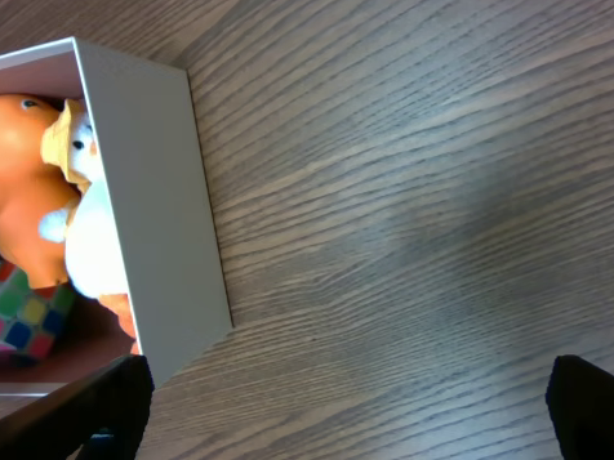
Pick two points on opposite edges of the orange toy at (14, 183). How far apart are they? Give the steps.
Physical size ≈ 10.9 cm
Edge pixels: (5, 258), (26, 96)
Apparent size = √((26 − 5)² + (258 − 96)²) = 163 px
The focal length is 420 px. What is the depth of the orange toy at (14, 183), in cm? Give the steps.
Distance = focal length × physical size / apparent size = 420 × 10.9 / 163 = 28.1 cm
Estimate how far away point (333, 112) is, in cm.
26.9
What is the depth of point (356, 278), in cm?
28.3
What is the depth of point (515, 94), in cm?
23.9
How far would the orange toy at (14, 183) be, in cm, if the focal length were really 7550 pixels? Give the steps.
Distance = focal length × physical size / apparent size = 7550 × 10.9 / 163 = 504.9 cm
